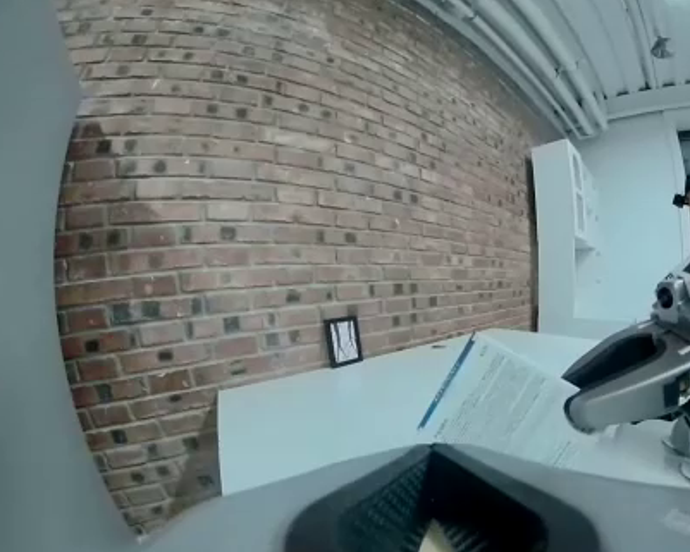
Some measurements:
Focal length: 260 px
> Could you estimate how far the spot at (609, 530) is from the camera (cm)?
Approximately 1.9 cm
> Could you estimate how far the packet seen at (503, 394) is from the camera (cm)?
Approximately 13.9 cm
> Could you estimate how far the spot at (565, 179) is from the camera (cm)?
Approximately 122.2 cm
> Could you estimate how far the spot at (317, 95) is from the camera (cm)?
Approximately 84.5 cm
